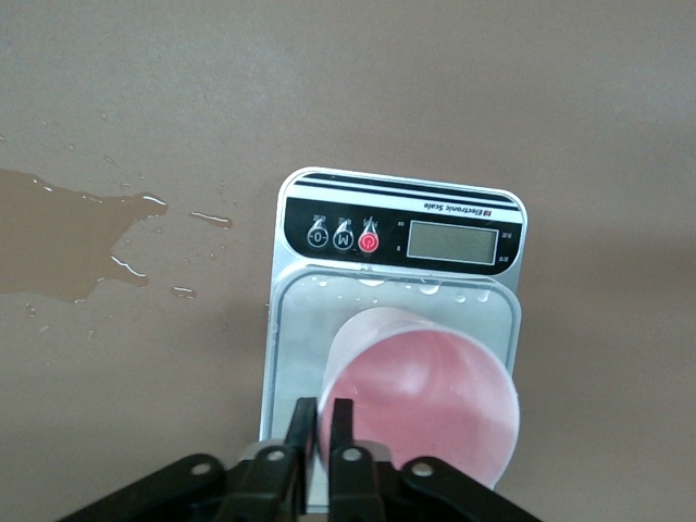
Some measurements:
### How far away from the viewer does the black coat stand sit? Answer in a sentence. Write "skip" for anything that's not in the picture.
skip

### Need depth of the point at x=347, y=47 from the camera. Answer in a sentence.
That's 244 mm.

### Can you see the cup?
yes

